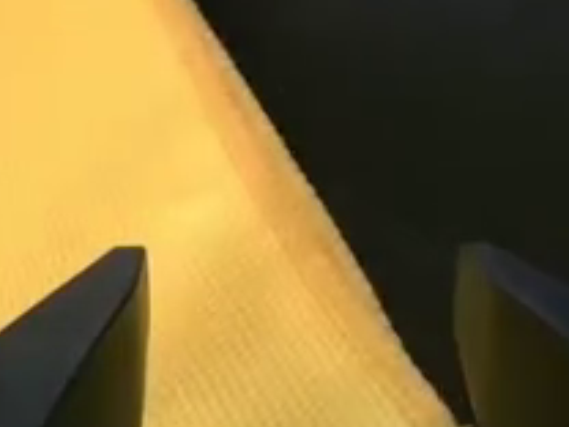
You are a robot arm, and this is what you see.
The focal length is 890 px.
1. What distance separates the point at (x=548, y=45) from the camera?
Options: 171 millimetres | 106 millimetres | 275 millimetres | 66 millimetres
171 millimetres
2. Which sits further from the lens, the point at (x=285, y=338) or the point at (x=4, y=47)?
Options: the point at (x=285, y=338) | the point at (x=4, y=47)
the point at (x=4, y=47)
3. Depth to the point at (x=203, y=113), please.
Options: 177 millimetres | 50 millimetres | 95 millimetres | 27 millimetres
177 millimetres
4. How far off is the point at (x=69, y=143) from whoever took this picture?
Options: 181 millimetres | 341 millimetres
181 millimetres
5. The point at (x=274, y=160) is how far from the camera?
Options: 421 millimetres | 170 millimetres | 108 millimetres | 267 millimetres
170 millimetres
